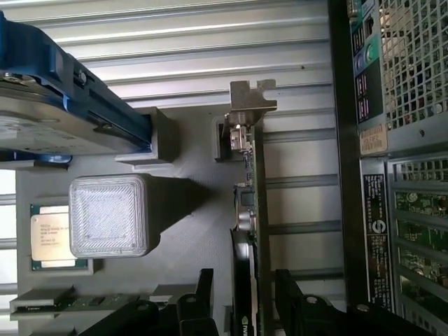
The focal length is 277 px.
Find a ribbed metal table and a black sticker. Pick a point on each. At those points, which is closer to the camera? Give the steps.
Ribbed metal table: at (210, 41), depth ≈ 24.4 cm
Black sticker: at (378, 235), depth ≈ 20.8 cm
Compare the depths: 20.8 < 24.4
Closer to the camera: black sticker
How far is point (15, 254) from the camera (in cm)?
24.3
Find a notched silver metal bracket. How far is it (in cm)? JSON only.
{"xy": [250, 106], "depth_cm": 11.2}
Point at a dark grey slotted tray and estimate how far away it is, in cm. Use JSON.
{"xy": [196, 246], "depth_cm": 23.0}
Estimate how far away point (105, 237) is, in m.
0.092
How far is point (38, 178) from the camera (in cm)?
24.1
